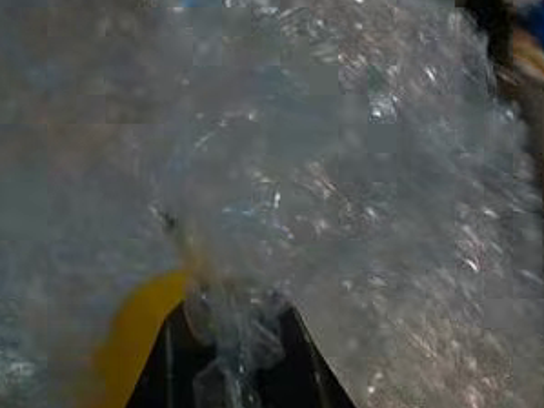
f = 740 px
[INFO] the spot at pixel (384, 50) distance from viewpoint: 14.7 cm
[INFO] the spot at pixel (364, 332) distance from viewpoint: 12.3 cm
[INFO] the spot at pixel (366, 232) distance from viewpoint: 13.0 cm
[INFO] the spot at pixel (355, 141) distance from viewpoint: 13.5 cm
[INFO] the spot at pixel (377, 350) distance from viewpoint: 12.4 cm
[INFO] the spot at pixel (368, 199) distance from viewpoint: 13.3 cm
